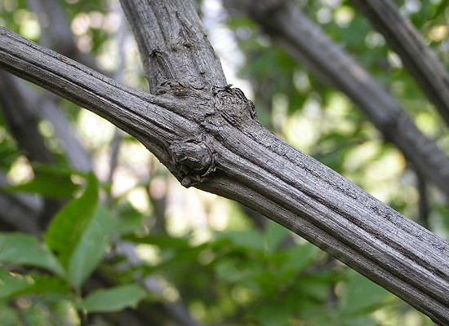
Need depth of the spot at pixel (131,10) from the camera.
=> About 36.1 centimeters
Can you tell how far the spot at pixel (130,230) is from the camera?
=> About 59.7 centimeters
Checking: how far is the gnarled knot at (192,160) from my camera right now?
=> About 32.3 centimeters
Note to self: check how much farther the spot at pixel (46,180) is from the camera than the spot at pixel (370,231).
=> About 27.6 centimeters
Quick one: depth of the green leaf at (72,222)?
=> About 48.8 centimeters
